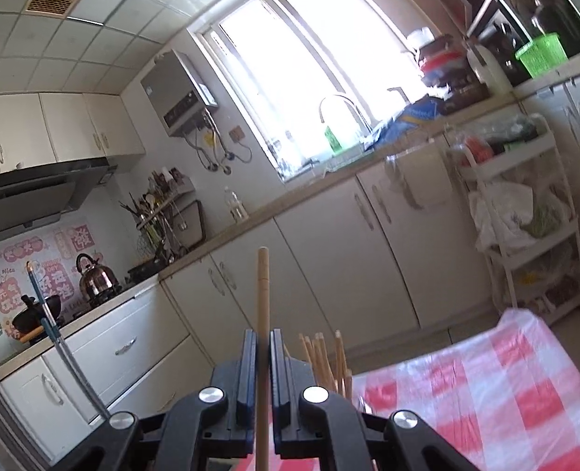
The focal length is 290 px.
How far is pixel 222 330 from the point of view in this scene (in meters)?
1.389

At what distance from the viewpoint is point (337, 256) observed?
1114 mm

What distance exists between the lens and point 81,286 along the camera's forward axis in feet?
4.210

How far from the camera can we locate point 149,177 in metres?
1.923

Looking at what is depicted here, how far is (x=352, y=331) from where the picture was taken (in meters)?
1.171

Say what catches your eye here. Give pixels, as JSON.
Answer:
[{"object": "thin wooden chopstick", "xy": [262, 377]}]

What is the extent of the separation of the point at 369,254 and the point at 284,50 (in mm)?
1407

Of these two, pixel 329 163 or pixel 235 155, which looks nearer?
pixel 329 163

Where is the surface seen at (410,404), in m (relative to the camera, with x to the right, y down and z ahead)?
(0.177, 0.230, 0.329)

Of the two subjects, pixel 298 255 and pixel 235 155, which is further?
pixel 235 155

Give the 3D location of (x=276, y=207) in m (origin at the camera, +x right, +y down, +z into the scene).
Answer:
(-0.053, -0.114, 1.147)

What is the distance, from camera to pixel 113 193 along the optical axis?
1.895 meters

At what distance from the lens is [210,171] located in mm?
1787

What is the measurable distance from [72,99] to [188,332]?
1820 mm

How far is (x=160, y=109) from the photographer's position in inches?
63.56

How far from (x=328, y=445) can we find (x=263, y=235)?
1.144 metres

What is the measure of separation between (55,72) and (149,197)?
46.99 inches
